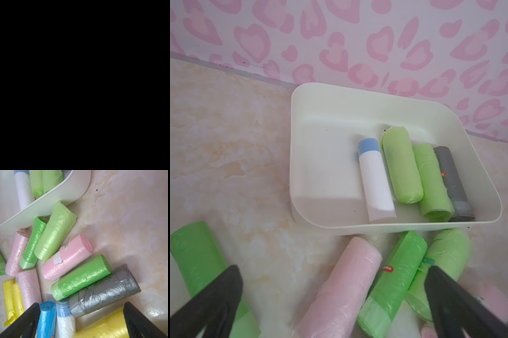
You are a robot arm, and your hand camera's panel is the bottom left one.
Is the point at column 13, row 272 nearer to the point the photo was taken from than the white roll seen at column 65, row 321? Nope
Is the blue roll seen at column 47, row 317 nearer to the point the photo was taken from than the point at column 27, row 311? Nope
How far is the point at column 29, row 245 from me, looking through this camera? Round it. About 26 centimeters
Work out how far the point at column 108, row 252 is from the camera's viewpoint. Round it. About 21 centimeters
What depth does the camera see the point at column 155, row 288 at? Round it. About 18 centimeters
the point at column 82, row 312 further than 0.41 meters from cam Nope
